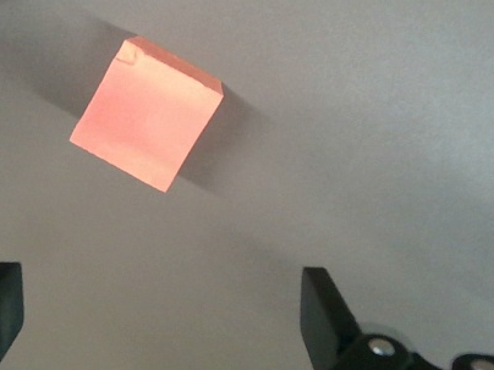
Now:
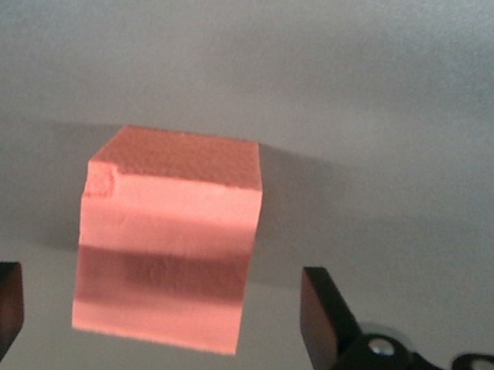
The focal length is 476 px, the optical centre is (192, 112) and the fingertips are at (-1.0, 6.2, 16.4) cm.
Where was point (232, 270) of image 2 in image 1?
[185, 140]
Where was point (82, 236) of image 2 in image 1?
[103, 83]
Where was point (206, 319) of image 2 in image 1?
[155, 166]
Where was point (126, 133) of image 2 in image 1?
[140, 39]
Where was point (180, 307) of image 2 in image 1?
[144, 151]
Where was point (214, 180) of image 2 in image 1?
[197, 79]
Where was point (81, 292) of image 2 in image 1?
[88, 117]
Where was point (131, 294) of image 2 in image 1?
[118, 131]
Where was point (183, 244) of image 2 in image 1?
[163, 110]
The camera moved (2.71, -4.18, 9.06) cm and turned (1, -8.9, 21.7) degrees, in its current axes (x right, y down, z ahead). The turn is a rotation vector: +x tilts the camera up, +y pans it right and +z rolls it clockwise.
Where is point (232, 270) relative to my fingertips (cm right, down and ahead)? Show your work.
Same point in image 1: (185, 140)
Lens distortion: small
Corrected for the turn = (185, 140) rotated by (-1, 8.9, -21.7) degrees = (270, 135)
Disparity in y = 135 - 270 = -135 px
Pixels from centre = 135 - 112 = 23 px
Depth = (focal length * move down - pixels from centre * move ahead) / disparity = (476 * (-4.18) - 23 * 9.06) / (-135) = (-1989.68 - 208.38) / (-135) = -2198.06 / (-135) = 16.3 cm
Right of the camera = (x - centre x) * depth / focal length = (232 - 192) * 16.3 / 476 = 1.4 cm
Down from the camera = (y - centre y) * depth / focal length = (270 - 112) * 16.3 / 476 = 5.4 cm
From the fingertips = (right, down, depth) - fingertips = (1.4, 5.4, 16.3) - (-1.0, 6.2, 16.4) = (2.4, -0.8, -0.1) cm
Would closing now pinch that exact spot? maybe
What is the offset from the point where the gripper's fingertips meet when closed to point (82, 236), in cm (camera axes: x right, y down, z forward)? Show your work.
Same point in image 1: (103, 83)
Lens distortion: small
Corrected for the turn = (103, 83) rotated by (-1, 8.9, -21.7) degrees = (173, 112)
Disparity in y = 112 - 236 = -124 px
Pixels from centre = 112 - 112 = 0 px
Depth = (focal length * move down - pixels from centre * move ahead) / disparity = (476 * (-4.18) - 0 * 9.06) / (-124) = (-1989.68 - 0) / (-124) = -1989.68 / (-124) = 16.0 cm
Right of the camera = (x - centre x) * depth / focal length = (82 - 192) * 16.0 / 476 = -3.7 cm
Down from the camera = (y - centre y) * depth / focal length = (236 - 112) * 16.0 / 476 = 4.2 cm
From the fingertips = (right, down, depth) - fingertips = (-3.7, 4.2, 16.0) - (-1.0, 6.2, 16.4) = (-2.7, -2.0, -0.4) cm
Would closing now pinch that exact spot? no
